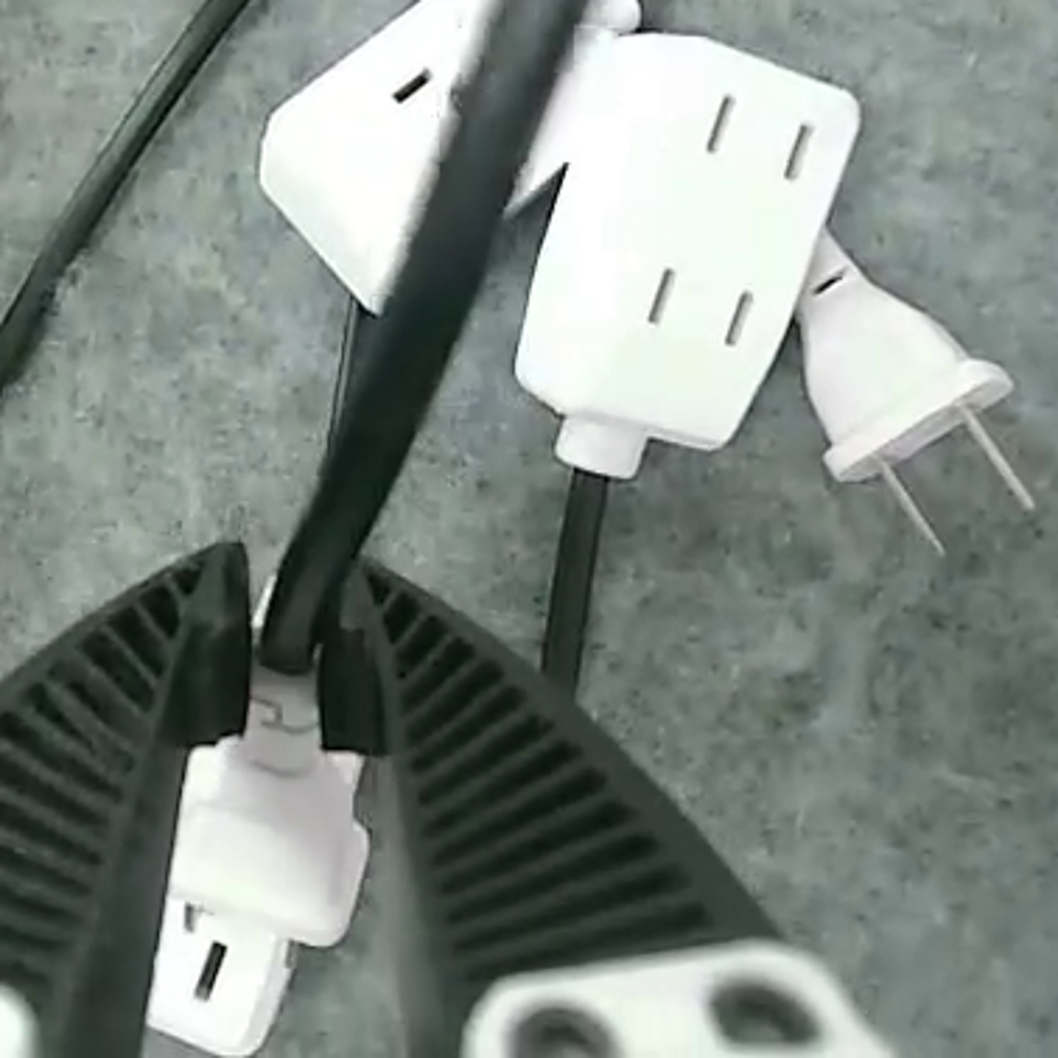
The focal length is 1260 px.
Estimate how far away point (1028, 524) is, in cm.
17.6
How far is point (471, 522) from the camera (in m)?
0.182
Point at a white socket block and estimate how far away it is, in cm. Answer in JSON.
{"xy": [216, 989], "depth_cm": 15.4}
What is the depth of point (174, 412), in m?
0.188
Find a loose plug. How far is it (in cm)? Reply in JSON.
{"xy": [888, 384], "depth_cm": 16.6}
